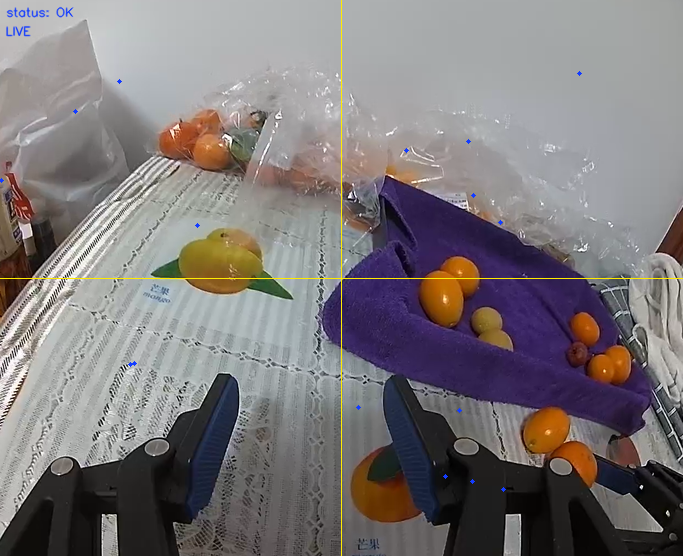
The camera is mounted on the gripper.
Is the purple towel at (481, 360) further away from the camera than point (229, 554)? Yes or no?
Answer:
Yes.
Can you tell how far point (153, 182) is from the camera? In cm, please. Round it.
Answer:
I'd say 26 cm.
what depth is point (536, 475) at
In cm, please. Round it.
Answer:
About 7 cm.
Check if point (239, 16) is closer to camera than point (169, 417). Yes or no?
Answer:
No.
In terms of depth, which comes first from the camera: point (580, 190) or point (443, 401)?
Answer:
Point (443, 401), I think.
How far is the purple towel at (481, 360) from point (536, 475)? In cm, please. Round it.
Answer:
Best guess: 12 cm.
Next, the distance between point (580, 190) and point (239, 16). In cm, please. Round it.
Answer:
Around 50 cm.
